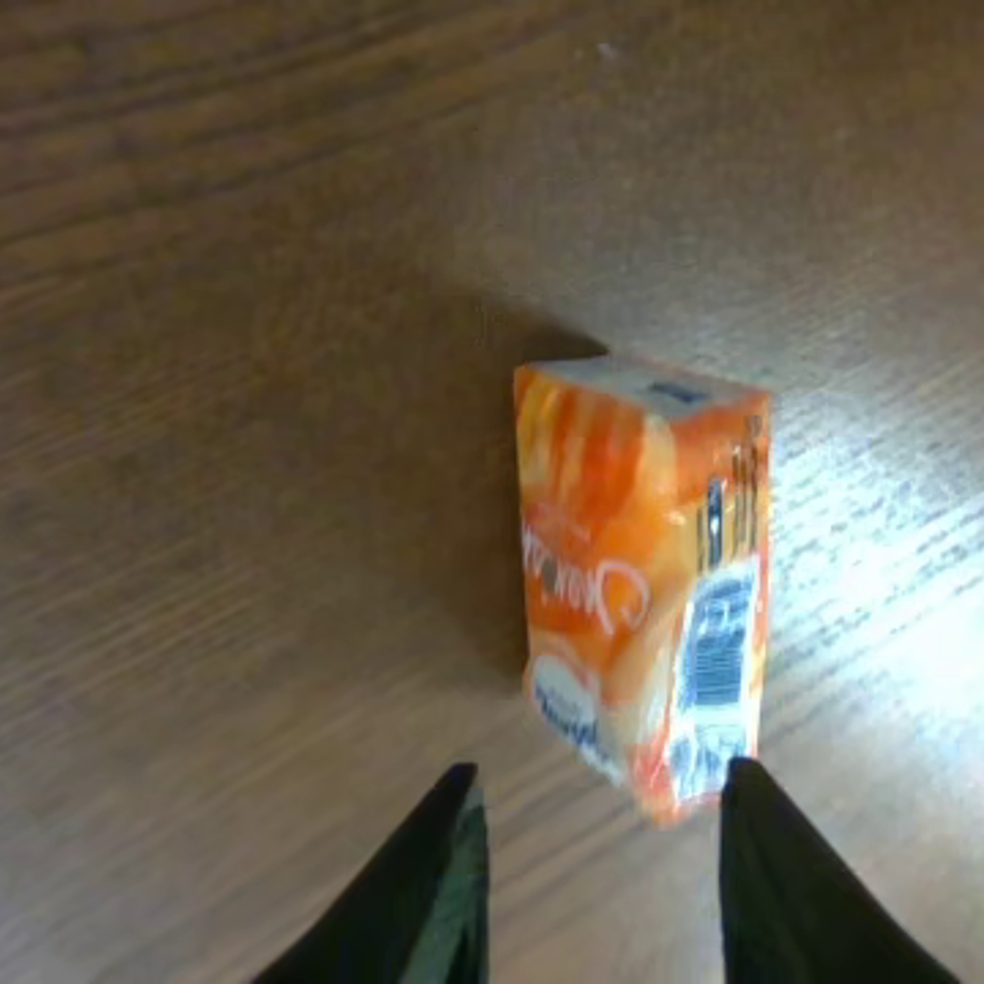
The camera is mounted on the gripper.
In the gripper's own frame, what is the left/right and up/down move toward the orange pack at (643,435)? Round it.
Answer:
Shift 0.01m to the right and 0.02m up.
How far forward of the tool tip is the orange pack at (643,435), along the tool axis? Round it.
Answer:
Estimated 0.06m.
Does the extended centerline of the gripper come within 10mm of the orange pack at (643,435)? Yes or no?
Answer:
No
